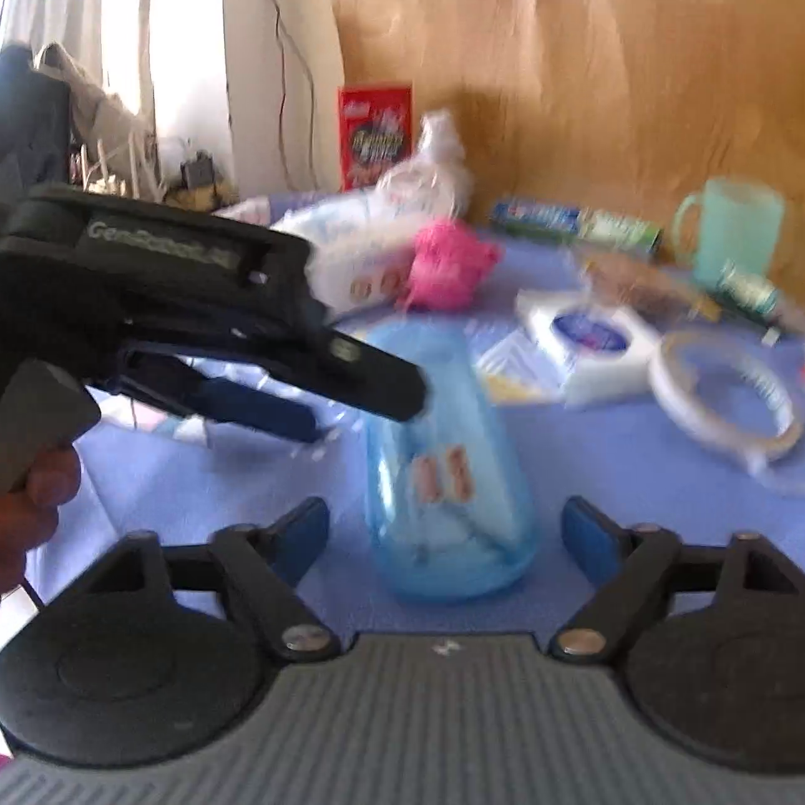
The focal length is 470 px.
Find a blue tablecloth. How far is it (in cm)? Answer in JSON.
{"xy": [706, 525], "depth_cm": 16.3}
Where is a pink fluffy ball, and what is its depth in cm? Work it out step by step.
Location: (447, 269)
Endpoints: (444, 311), (462, 221)
Span in the image = sqrt((462 - 444)**2 + (311 - 221)**2) = 92 px
Actual span ~ 6.5 cm
Depth = focal length * actual span / span in the image = 470 * 6.5 / 92 = 33.2 cm
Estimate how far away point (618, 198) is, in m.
0.505
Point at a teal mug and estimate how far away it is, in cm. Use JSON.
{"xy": [731, 231], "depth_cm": 35.2}
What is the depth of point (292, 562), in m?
0.103
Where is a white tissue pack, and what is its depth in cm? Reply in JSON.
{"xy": [588, 344], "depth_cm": 26.2}
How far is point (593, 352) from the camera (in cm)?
25.1
